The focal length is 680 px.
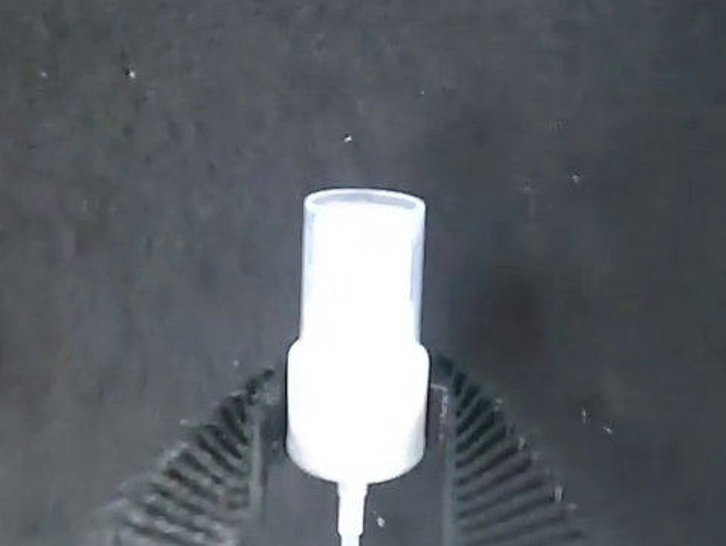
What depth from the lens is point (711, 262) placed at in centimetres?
13.8

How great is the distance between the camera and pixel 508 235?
0.141 m

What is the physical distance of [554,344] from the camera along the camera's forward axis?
0.464ft

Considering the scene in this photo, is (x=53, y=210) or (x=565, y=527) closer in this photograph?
(x=565, y=527)

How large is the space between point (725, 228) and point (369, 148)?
0.075 meters

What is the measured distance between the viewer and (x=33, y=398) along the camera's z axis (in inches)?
5.86

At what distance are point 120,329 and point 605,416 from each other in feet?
0.344

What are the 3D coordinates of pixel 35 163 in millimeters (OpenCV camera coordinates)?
(-68, -23, 146)

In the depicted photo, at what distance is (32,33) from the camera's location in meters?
0.144

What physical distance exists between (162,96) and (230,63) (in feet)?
0.052

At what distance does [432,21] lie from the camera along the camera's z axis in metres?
0.139

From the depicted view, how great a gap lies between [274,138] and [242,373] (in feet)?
0.164

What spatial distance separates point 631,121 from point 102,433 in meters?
0.129

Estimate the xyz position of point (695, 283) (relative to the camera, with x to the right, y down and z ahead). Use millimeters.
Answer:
(69, 2, 139)

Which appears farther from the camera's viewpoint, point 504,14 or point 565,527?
point 504,14

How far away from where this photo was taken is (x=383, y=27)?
0.139m

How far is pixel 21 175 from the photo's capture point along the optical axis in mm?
146

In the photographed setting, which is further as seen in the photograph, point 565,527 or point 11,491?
point 11,491

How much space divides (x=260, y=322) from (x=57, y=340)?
0.044 metres

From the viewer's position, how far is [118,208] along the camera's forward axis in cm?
14.5

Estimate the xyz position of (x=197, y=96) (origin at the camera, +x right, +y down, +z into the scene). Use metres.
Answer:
(-0.034, -0.036, 0.143)
